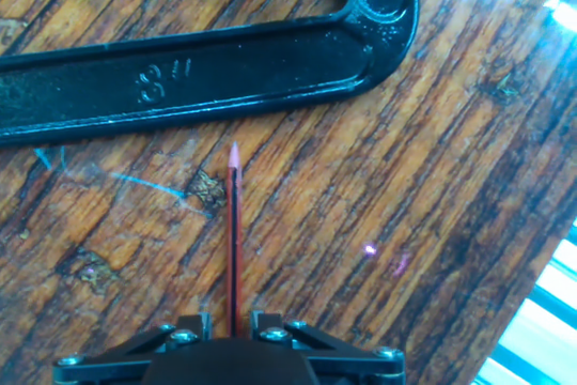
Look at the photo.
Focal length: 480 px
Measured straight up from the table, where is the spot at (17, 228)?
0.0cm
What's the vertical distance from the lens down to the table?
27.0cm
